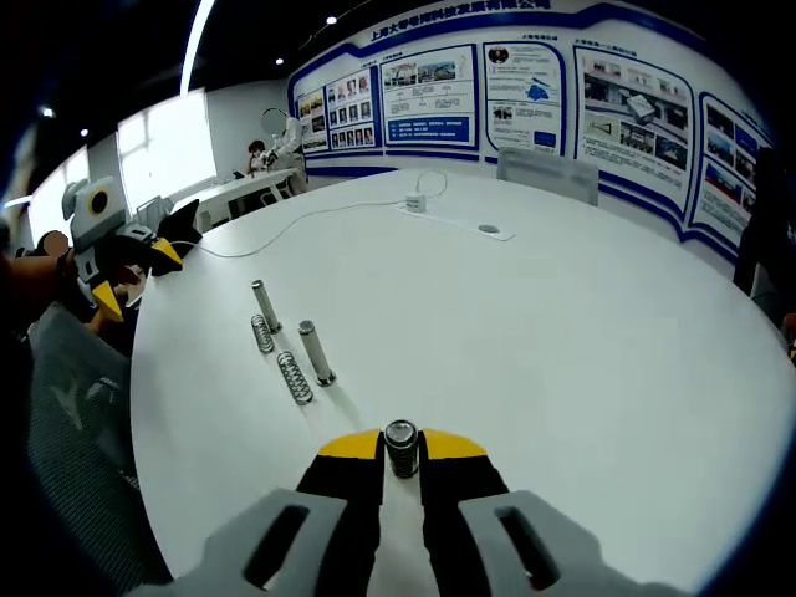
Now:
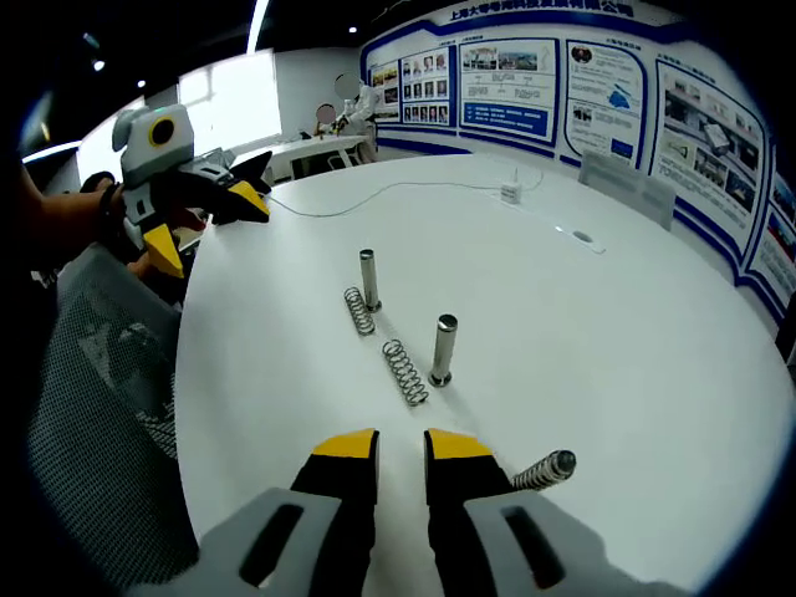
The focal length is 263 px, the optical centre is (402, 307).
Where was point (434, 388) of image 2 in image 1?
[321, 388]
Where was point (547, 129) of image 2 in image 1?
[470, 134]
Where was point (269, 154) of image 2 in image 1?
[196, 203]
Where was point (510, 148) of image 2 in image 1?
[435, 159]
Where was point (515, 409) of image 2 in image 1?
[396, 398]
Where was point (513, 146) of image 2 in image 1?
[438, 156]
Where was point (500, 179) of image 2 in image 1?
[407, 191]
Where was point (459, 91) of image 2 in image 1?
[382, 110]
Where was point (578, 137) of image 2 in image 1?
[501, 136]
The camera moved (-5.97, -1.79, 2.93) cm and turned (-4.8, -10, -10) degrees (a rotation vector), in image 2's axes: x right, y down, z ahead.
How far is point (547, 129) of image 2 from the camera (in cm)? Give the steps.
Same point in image 1: (470, 134)
Lens distortion: too large to triangulate
Estimated depth ≈ 157.3 cm
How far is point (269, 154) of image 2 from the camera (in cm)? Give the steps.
Same point in image 1: (196, 203)
Lens distortion: too large to triangulate
Estimated depth ≈ 54.9 cm
